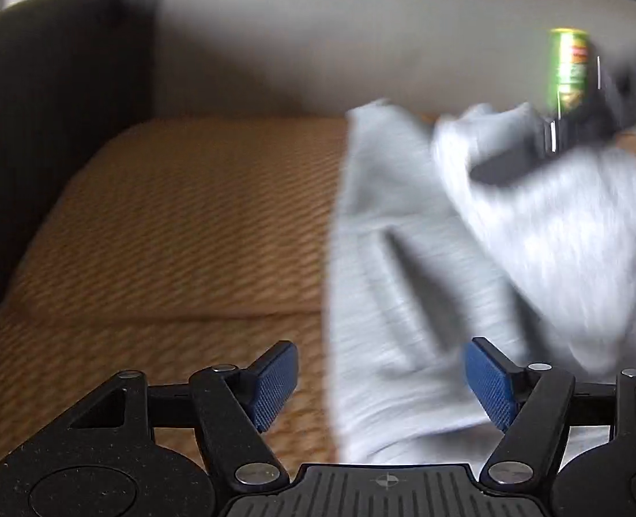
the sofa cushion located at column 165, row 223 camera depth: 0.431 m
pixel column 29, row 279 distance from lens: 0.365 m
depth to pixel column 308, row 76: 0.727 m
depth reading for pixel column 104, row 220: 0.435 m
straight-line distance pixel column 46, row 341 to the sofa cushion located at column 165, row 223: 0.176 m
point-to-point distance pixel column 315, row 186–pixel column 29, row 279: 0.333 m
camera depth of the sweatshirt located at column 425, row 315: 0.272 m
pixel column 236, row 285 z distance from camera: 0.365 m
